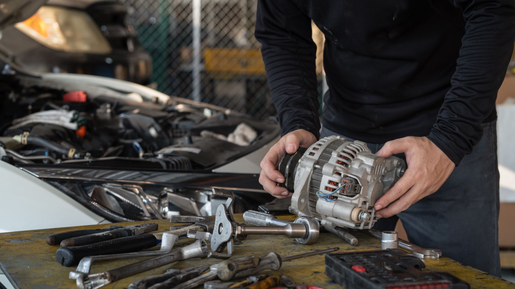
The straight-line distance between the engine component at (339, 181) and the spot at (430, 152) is 5.4 in.
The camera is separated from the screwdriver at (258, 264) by 36.4 in.
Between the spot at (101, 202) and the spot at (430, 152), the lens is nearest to the spot at (430, 152).
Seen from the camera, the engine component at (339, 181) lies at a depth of 40.8 in.
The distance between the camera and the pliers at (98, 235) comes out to 40.7 in.
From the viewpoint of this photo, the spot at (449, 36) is 47.5 in away.
